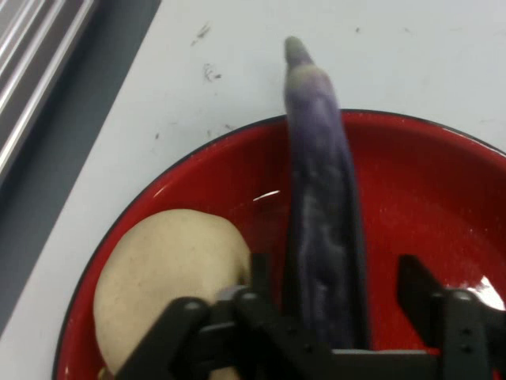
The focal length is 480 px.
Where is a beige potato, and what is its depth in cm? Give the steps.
Pixel: (171, 276)
Edges: (94, 320), (233, 225)
Span in pixels = sqrt((233 - 94)**2 + (320 - 225)**2) = 168 px
True span ~ 6.9 cm
Distance = focal length * true span / span in pixels = 480 * 6.9 / 168 = 19.7 cm
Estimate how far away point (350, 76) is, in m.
0.295
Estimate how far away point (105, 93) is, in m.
0.325
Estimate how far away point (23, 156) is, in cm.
32.4
